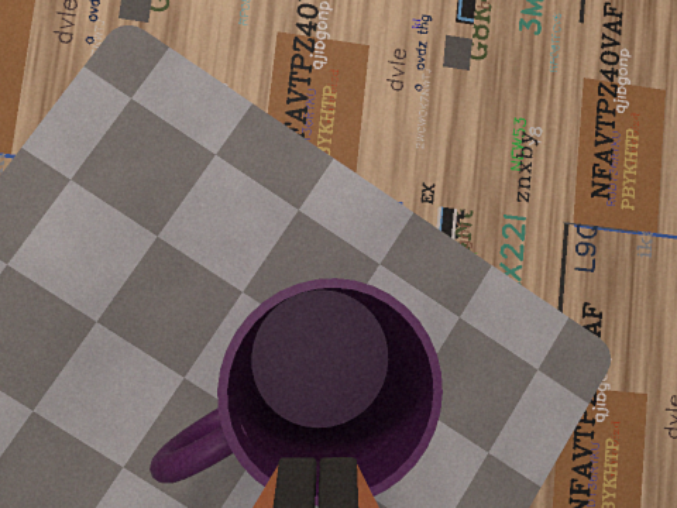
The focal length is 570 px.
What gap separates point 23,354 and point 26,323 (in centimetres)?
1.4

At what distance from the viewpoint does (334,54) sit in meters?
0.29

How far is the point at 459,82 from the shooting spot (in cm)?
29.2

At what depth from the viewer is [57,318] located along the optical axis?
0.27m

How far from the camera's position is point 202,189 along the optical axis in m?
0.28

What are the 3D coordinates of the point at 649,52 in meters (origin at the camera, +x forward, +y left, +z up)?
(0.301, -0.168, 0.109)

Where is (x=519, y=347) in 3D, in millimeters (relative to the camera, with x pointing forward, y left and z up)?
(283, -91, -47)

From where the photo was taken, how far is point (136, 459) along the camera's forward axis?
0.27 meters

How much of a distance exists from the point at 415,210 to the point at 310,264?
0.193 feet

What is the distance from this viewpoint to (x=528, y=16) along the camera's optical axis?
297mm

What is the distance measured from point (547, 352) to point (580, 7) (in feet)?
0.60

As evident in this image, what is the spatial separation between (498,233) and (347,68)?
4.46 inches

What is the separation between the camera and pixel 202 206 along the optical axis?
277mm

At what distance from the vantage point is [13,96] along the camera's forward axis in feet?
0.91

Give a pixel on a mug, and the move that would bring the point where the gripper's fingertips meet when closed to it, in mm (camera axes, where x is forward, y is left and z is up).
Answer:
[319,388], offset (139, 4, -14)
